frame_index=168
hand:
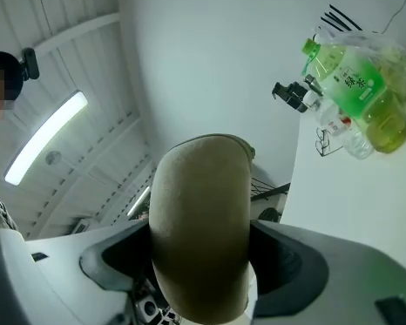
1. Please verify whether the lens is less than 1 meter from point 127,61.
no
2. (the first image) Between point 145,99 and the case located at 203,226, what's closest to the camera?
the case located at 203,226
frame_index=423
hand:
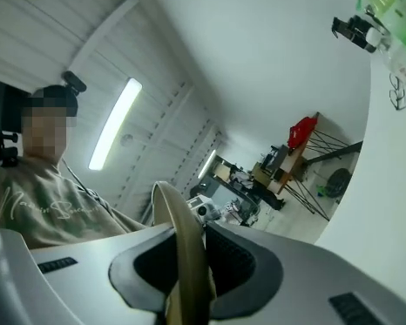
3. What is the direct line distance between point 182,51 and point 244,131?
about 2.47 meters
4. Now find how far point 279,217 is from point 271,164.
about 1.18 meters
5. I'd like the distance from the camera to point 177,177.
about 4.34 meters
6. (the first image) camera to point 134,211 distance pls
about 4.30 meters
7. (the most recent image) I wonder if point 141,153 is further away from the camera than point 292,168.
yes
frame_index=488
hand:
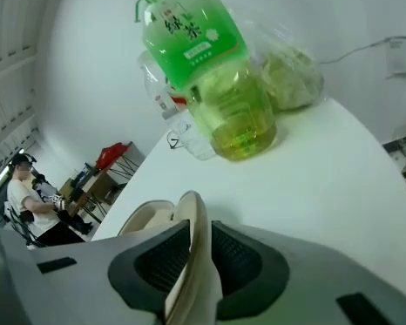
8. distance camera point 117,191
about 2.56 meters
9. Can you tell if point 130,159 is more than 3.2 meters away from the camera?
no
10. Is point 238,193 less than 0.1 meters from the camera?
no
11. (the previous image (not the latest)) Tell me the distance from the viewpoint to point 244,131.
about 3.39 meters
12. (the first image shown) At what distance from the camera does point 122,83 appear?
about 1.64 meters
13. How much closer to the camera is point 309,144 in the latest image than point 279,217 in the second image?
2.36 meters
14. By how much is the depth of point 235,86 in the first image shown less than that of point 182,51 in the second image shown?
0.48 meters
